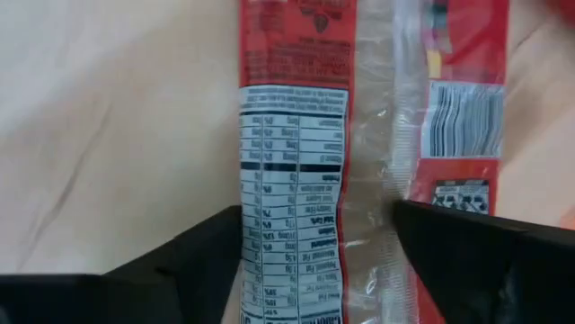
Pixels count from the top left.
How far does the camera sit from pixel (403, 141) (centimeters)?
Around 10.4cm.
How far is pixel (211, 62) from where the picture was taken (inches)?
It's roughly 3.4in from the lens.
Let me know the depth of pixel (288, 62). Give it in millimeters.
Close to 91mm.
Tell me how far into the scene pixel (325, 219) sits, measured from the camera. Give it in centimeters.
The camera is 10.0cm from pixel (325, 219).
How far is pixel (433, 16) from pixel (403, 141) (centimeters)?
Around 4.4cm, point to point.
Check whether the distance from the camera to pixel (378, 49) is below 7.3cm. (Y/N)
N.
